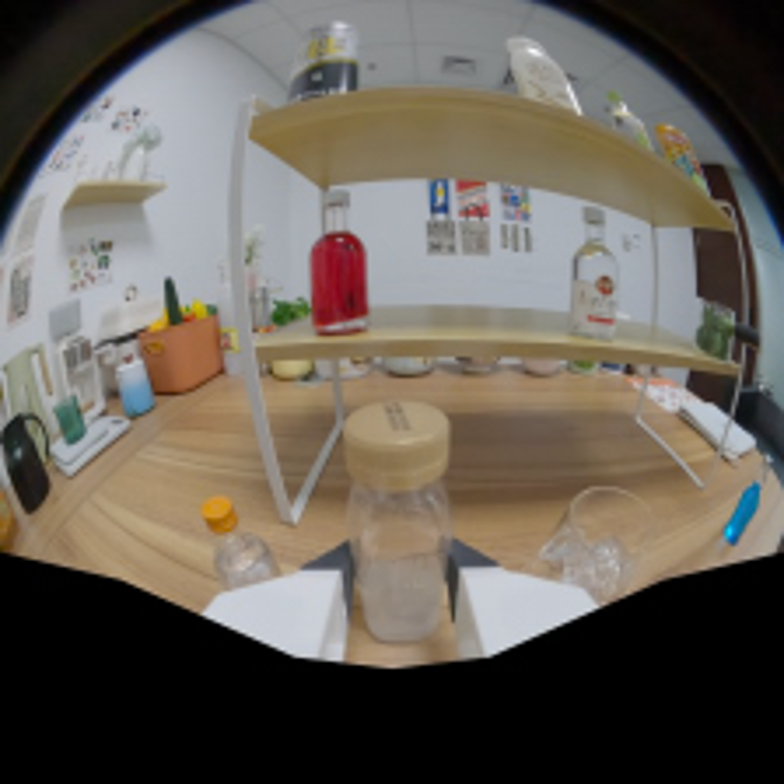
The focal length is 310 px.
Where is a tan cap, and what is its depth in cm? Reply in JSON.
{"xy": [397, 446], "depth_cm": 9.1}
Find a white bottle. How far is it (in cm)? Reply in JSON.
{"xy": [225, 316], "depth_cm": 61.1}
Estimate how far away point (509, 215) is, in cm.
165.4
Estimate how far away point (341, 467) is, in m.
0.329
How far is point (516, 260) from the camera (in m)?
1.769
